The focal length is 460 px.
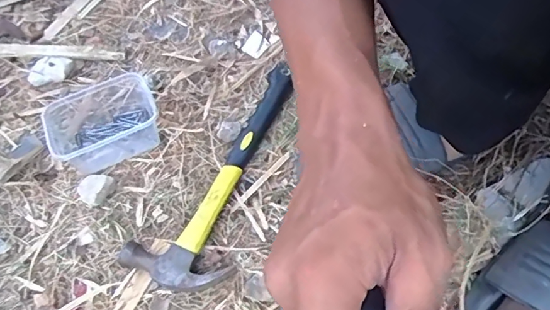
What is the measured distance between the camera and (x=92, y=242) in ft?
1.403

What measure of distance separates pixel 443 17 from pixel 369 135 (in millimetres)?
75

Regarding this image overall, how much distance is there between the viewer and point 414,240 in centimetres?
18.3

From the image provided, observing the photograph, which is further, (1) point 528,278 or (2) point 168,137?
(2) point 168,137

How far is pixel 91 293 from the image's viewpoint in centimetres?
40.2

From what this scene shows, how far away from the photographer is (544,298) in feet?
1.168

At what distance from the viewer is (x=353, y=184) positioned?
20.2cm

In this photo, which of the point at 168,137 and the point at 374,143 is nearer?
the point at 374,143

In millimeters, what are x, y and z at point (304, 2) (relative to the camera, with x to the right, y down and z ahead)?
(18, -89, 268)

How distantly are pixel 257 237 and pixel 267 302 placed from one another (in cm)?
6.2

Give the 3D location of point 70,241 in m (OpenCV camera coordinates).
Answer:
(-0.193, 0.081, 0.430)

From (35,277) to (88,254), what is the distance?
48 mm

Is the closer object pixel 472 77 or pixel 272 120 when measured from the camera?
pixel 472 77

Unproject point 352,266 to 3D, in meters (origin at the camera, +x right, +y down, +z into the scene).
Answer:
(0.030, 0.044, 0.178)

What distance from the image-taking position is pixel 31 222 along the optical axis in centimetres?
44.0

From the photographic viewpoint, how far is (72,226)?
1.435 ft

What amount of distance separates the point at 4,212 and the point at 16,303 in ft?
0.308

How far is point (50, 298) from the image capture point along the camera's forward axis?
0.406 meters

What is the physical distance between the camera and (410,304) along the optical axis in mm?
174

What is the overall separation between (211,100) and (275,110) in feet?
0.255

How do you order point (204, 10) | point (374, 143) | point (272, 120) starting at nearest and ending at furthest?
point (374, 143) < point (272, 120) < point (204, 10)

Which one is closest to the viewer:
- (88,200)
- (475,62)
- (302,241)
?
(302,241)

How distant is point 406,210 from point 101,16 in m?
0.513
